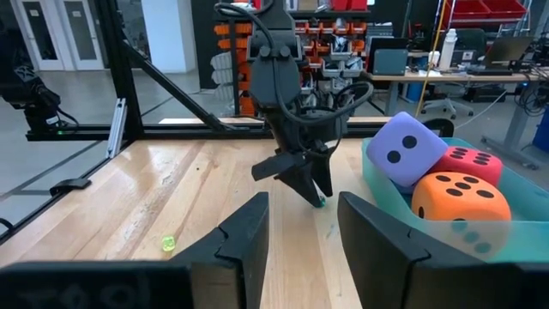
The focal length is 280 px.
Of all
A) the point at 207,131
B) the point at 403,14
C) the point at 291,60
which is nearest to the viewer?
the point at 291,60

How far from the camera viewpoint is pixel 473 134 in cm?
293.8

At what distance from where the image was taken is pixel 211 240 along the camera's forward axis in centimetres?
6.8

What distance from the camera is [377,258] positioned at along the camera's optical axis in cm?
7.3

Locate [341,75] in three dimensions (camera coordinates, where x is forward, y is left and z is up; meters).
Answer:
(2.191, -0.516, 0.632)

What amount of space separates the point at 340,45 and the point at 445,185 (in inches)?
79.35

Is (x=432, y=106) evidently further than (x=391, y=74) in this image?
Yes

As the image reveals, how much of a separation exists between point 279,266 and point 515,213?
0.356 metres

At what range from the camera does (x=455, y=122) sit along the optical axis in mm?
3274

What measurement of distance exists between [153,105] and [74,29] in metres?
2.556

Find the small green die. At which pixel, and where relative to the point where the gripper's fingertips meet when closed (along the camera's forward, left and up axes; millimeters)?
(320, 202), offset (312, -56, -50)

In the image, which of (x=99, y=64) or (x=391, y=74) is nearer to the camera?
(x=391, y=74)

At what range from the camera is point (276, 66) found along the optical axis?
32.7 centimetres

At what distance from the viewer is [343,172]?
1.766 ft

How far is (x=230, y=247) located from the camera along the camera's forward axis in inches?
2.55

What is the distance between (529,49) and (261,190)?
280.1 centimetres

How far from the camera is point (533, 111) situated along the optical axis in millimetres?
2346

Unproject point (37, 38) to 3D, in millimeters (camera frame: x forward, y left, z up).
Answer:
(4731, 4054, 2017)
